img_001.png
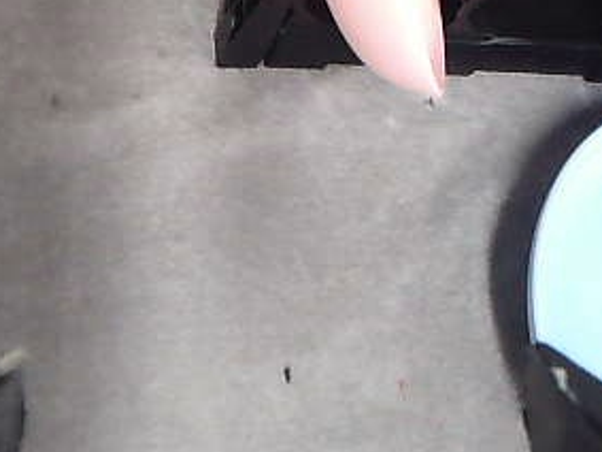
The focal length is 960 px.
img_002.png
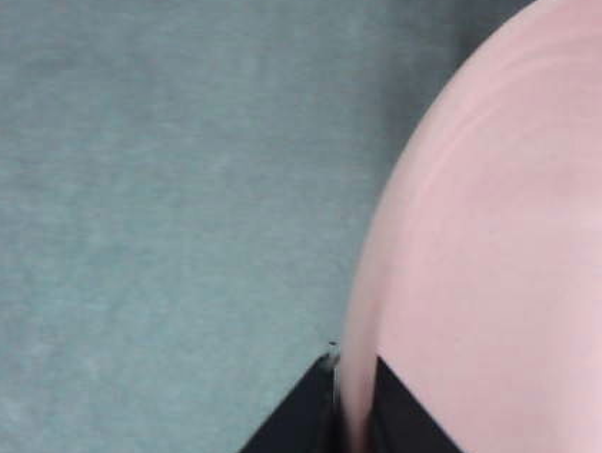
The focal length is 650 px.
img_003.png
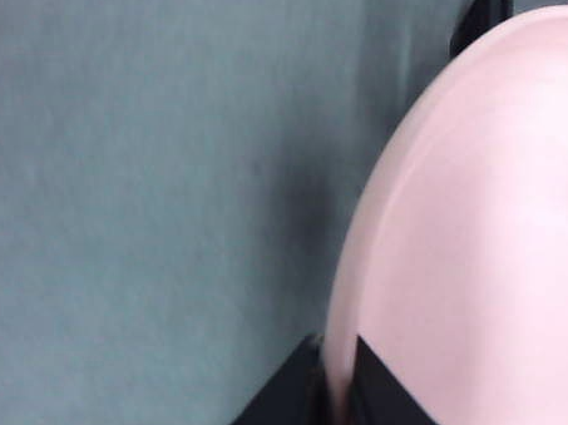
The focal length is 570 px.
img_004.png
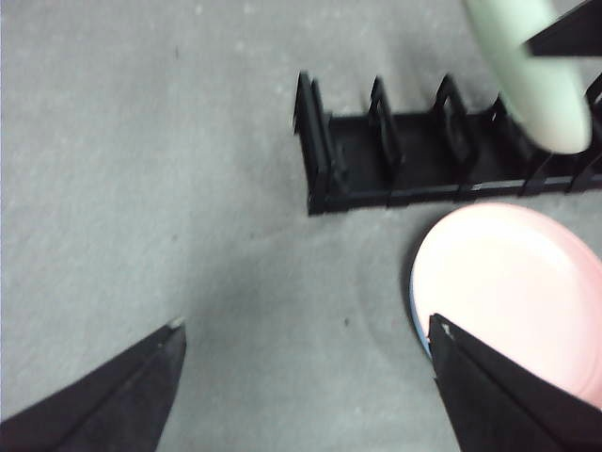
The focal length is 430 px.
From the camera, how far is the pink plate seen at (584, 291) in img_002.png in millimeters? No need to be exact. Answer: 186 mm.
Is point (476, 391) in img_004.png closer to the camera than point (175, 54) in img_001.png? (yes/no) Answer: Yes.
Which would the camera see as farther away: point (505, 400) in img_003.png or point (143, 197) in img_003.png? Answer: Point (143, 197) in img_003.png.
